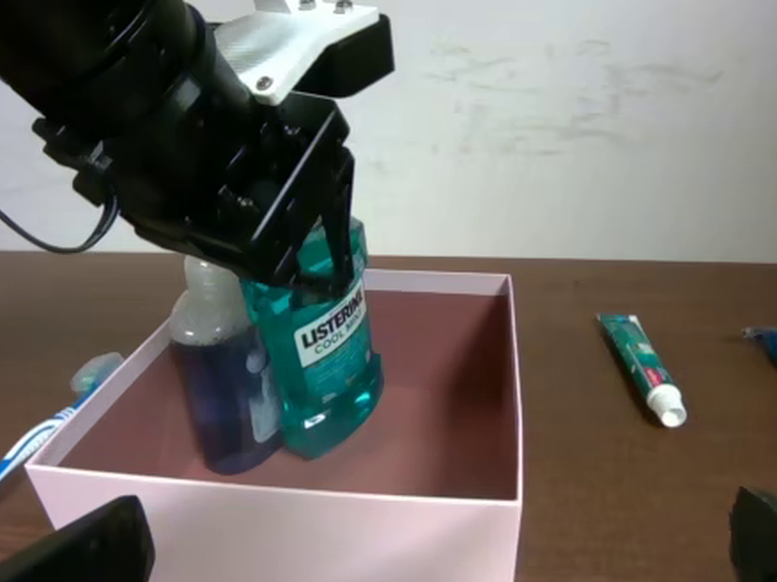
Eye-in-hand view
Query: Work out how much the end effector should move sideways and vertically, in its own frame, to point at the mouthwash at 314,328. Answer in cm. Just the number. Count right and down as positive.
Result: [-5.9, 5.8]
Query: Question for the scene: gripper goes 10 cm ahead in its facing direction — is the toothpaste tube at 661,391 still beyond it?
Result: Yep
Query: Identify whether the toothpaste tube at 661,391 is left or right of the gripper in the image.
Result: right
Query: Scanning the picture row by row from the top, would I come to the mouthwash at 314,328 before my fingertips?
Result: Yep
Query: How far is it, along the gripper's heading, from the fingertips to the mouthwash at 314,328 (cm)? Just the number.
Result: 19.7
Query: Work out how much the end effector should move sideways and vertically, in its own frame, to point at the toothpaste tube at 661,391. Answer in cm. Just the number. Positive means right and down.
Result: [15.5, 13.2]
